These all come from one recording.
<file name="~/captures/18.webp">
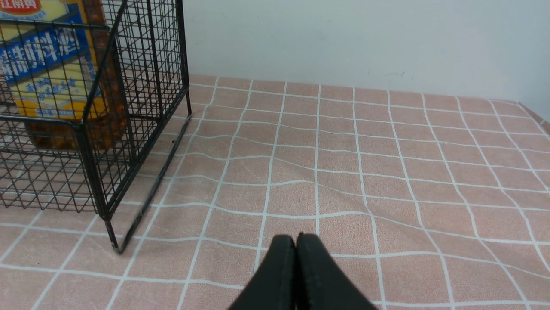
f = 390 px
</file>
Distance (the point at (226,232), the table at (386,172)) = 18.8 cm
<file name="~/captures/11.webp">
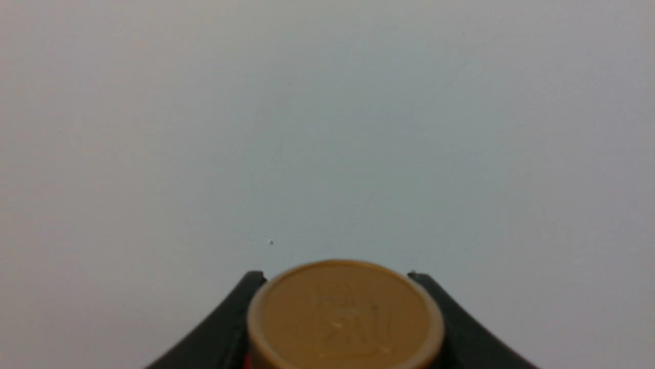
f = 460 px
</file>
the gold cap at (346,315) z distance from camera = 8.2 cm
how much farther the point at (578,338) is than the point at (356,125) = 5.7 cm
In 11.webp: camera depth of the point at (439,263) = 28.0 cm
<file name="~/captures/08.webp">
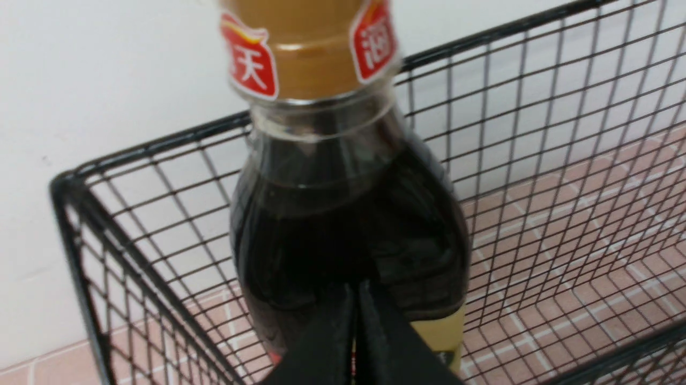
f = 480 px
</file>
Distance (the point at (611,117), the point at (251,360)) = 36.8 cm
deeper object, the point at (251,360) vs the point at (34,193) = the point at (251,360)
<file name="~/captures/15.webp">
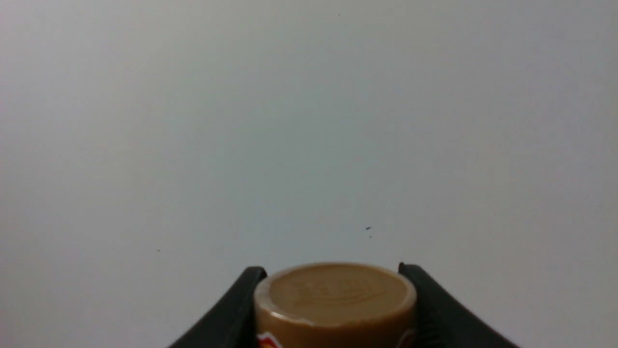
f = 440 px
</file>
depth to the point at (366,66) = 38.2 cm
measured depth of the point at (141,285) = 53.5 cm
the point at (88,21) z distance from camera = 47.9 cm
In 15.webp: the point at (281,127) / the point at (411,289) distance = 33.9 cm
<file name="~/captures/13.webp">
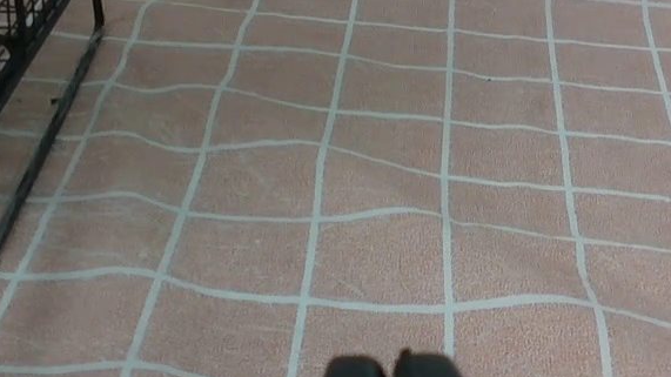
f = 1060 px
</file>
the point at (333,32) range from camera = 50.6 cm
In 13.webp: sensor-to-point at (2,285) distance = 35.3 cm
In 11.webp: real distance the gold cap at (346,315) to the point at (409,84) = 18.4 cm
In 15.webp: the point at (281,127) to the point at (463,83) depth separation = 6.8 cm
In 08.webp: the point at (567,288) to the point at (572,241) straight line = 4.5 cm
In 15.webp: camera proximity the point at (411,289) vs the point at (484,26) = the point at (411,289)
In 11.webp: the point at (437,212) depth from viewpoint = 27.0 cm
